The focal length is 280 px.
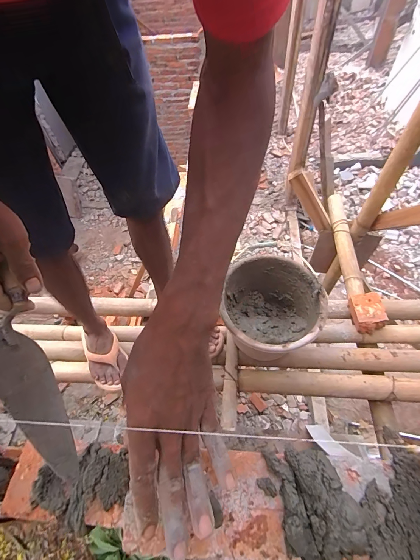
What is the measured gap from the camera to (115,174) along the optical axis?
54.0 centimetres

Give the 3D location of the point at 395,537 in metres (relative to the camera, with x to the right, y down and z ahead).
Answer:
(0.158, 0.219, 0.242)

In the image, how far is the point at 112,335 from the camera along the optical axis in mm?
838

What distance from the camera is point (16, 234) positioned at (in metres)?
0.310

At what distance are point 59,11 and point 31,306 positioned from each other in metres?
0.396

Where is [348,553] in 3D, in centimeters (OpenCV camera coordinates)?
(11.6, 22.9, 23.8)

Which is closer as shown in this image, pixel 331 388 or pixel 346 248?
pixel 331 388

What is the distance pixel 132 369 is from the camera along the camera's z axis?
24.2cm

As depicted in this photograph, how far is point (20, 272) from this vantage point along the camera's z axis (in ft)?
1.032

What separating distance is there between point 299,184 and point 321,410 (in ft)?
6.967

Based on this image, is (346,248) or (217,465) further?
(346,248)

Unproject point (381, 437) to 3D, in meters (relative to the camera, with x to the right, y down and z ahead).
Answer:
(0.446, 0.410, 0.740)

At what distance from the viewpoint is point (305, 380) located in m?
0.772

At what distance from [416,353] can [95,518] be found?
2.726 ft

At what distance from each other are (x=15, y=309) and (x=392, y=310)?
958 millimetres

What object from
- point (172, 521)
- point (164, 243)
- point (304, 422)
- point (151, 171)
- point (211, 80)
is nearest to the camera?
point (172, 521)

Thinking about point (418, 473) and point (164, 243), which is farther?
point (164, 243)

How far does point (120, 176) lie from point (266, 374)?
0.623m

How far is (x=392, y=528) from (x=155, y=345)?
0.852ft

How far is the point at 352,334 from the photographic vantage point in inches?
32.74

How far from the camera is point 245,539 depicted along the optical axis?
0.248 m

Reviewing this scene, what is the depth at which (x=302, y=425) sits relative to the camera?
2419 millimetres

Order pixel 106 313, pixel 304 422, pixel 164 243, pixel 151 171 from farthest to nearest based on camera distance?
pixel 304 422, pixel 106 313, pixel 164 243, pixel 151 171
